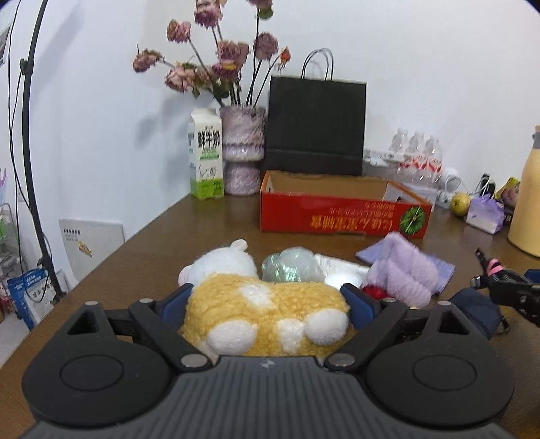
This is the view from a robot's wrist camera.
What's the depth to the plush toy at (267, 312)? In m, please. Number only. 0.11
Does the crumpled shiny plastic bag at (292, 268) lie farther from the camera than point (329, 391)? yes
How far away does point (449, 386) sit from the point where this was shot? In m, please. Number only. 0.04
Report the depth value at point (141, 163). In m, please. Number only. 0.78
